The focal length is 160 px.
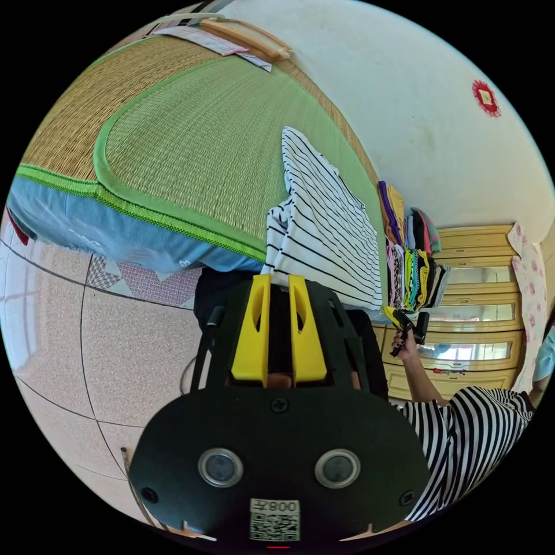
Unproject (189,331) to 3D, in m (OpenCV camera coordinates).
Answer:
(-0.600, 0.333, 0.969)

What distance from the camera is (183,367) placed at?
919 mm

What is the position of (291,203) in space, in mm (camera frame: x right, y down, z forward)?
(27, -175, 340)

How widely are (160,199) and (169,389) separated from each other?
1.238 m

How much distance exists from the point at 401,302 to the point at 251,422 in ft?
5.259

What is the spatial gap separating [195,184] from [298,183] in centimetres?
24.1

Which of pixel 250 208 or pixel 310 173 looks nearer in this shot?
pixel 250 208

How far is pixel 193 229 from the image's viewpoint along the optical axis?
0.745 ft

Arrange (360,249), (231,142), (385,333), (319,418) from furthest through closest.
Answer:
1. (385,333)
2. (360,249)
3. (231,142)
4. (319,418)

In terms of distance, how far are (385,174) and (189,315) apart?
2391 mm

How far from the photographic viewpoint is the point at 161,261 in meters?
0.299

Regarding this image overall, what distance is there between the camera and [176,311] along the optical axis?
91.0 cm

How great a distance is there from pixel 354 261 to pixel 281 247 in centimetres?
40.9

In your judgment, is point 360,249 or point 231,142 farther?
point 360,249

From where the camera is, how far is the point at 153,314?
31.91 inches

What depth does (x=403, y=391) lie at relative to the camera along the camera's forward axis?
175.1 centimetres

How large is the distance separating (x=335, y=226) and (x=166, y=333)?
1103 mm

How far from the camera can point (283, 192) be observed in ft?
1.247

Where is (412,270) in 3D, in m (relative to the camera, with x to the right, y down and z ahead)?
(1.182, -0.103, 1.151)

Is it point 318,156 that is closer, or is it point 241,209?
point 241,209

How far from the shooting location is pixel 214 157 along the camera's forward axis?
0.807 ft

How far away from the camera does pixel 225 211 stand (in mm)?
262

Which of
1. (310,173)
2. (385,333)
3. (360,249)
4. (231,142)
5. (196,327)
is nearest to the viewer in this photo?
(231,142)
